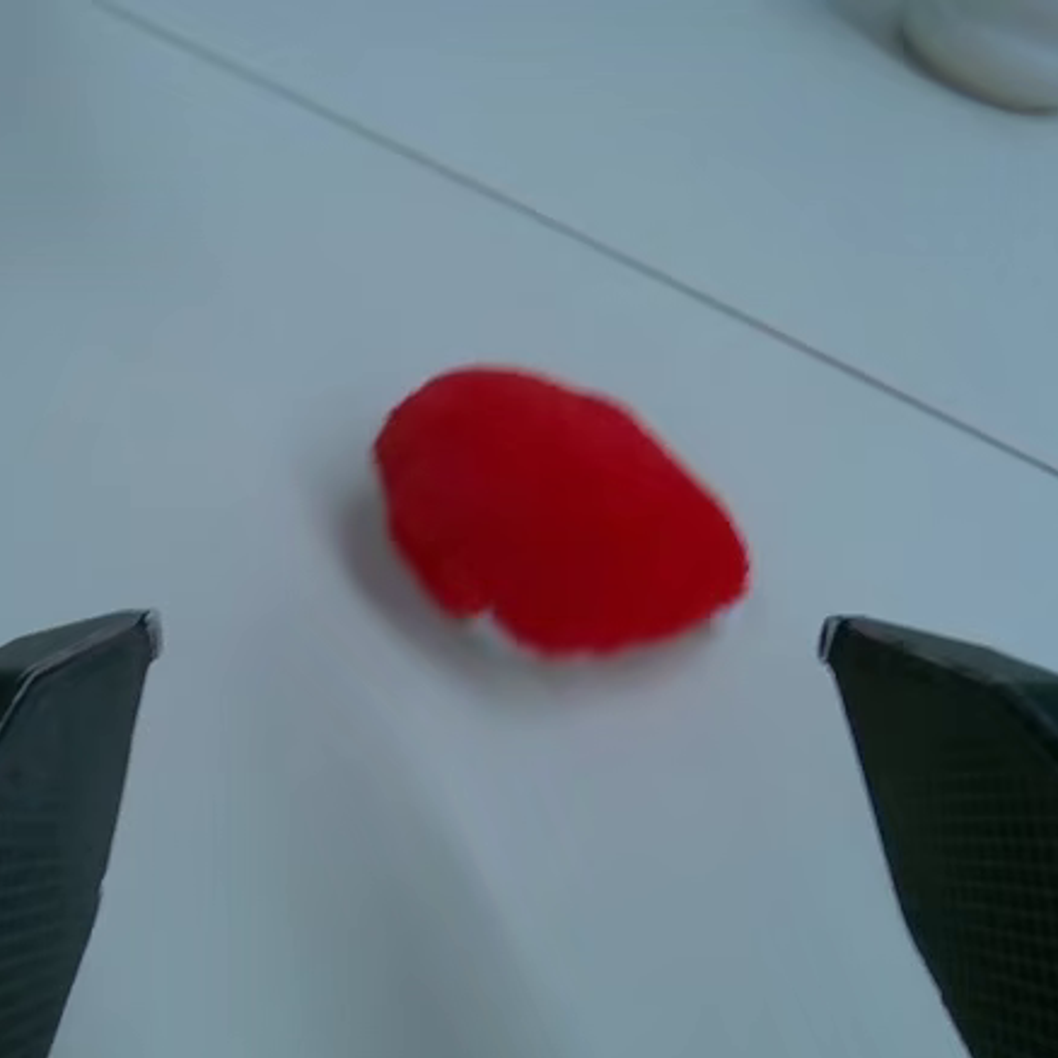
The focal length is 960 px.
What does the red toy at (561,508) measure across? A rough figure will do. Answer in a sentence. Answer: The span of the red toy at (561,508) from edge to edge is 7 cm.
Depth estimate for the red toy at (561,508), please. A rough figure will do. Answer in a sentence. Answer: The red toy at (561,508) appears at a camera distance of 18 cm.
